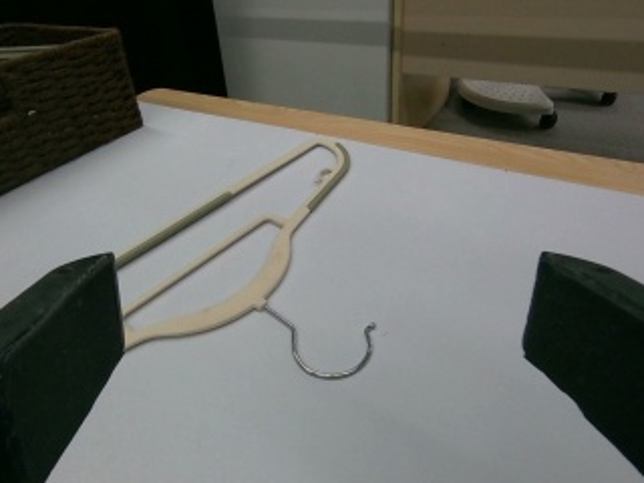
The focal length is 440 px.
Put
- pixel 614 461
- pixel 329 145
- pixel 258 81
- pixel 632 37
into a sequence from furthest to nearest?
pixel 258 81, pixel 632 37, pixel 329 145, pixel 614 461

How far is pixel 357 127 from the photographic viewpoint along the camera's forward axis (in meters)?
0.535

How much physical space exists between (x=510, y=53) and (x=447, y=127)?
52.4 centimetres

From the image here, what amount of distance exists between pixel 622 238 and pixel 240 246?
0.273 m

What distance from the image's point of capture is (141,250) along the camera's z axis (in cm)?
33.8

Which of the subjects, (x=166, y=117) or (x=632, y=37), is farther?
(x=632, y=37)

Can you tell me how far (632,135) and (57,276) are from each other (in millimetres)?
1999

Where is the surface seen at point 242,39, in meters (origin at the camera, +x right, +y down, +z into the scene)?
(-0.313, -0.793, 1.685)

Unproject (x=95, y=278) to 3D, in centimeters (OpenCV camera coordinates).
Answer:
(-4.2, 0.7, 7.7)

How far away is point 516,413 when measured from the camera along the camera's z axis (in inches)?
8.79

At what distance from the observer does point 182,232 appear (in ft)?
1.179

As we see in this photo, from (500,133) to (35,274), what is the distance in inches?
68.62

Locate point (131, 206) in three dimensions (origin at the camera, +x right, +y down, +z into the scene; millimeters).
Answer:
(-179, -33, 396)

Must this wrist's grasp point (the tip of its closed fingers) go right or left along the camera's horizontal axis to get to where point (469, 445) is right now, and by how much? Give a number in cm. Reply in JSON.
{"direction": "right", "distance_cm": 7.0}

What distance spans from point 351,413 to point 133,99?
47.7 cm

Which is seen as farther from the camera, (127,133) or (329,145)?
(127,133)

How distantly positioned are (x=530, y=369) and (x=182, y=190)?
32.4cm

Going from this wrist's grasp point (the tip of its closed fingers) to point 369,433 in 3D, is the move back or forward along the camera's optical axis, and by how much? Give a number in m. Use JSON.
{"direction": "forward", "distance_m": 0.105}

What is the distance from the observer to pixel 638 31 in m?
1.139

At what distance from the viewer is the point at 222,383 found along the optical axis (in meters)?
0.244

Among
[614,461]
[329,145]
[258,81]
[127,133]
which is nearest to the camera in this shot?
[614,461]

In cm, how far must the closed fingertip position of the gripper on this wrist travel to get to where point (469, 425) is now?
15.3

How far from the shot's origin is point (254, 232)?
0.353m

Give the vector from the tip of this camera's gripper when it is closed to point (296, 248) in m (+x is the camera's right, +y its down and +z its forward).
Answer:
(-0.019, -0.003, 0.223)

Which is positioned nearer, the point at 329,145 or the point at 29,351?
the point at 29,351

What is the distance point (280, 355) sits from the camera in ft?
0.843

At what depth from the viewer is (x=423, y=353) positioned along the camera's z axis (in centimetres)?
25.4
